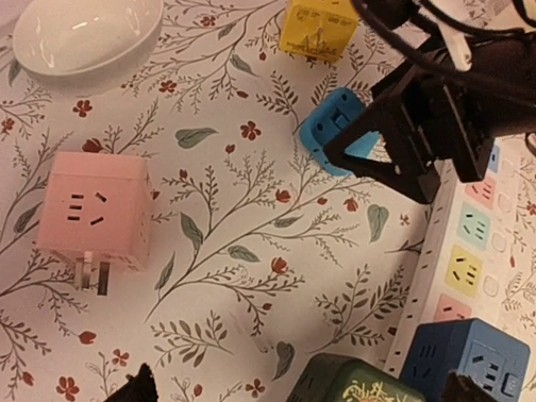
**Which thirds line would the pink cube at [95, 219] have to cross the centre of the frame to reach: right or left?**
right

**Sweeping your eyes across from the right edge, would the pink cube at [95, 219] be seen after or before the midpoint?**
after

